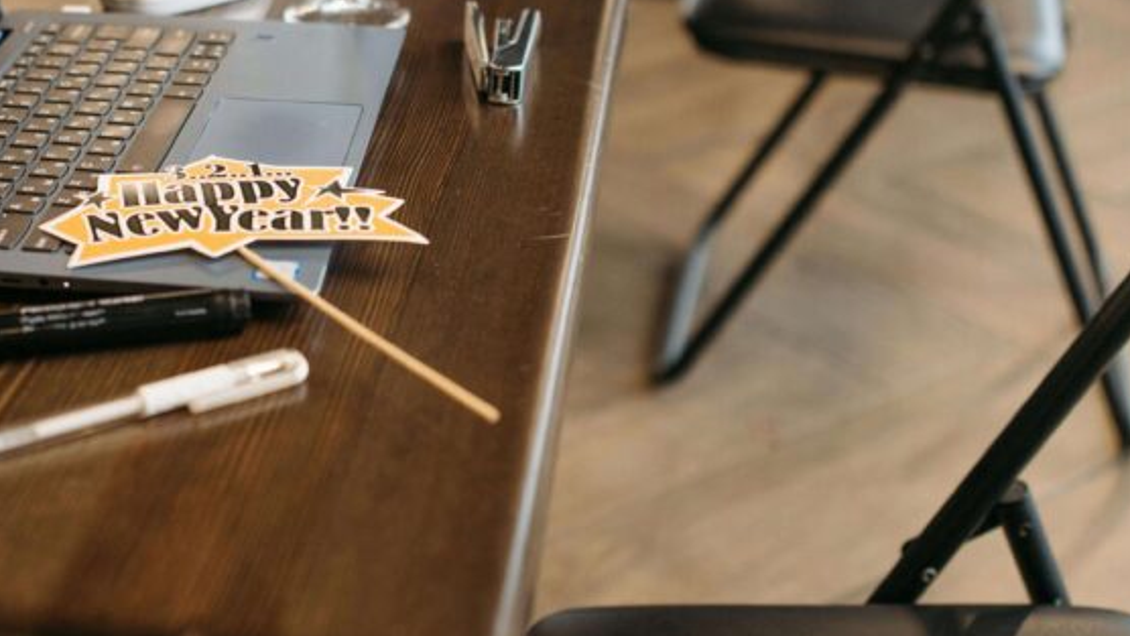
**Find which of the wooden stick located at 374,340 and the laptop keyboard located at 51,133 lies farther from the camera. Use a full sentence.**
Between the wooden stick located at 374,340 and the laptop keyboard located at 51,133, the one lying at greater depth is the laptop keyboard.

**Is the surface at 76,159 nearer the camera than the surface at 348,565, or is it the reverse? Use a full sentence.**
Of the surface at 348,565 and the surface at 76,159, the one nearer the lens is the surface at 348,565.

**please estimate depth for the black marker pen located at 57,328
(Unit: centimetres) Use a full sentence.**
The camera is separated from the black marker pen located at 57,328 by 85.9 cm.

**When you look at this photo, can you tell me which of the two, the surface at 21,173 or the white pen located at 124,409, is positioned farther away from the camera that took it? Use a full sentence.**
Of the two, the surface at 21,173 and the white pen located at 124,409, the farther is the surface at 21,173.

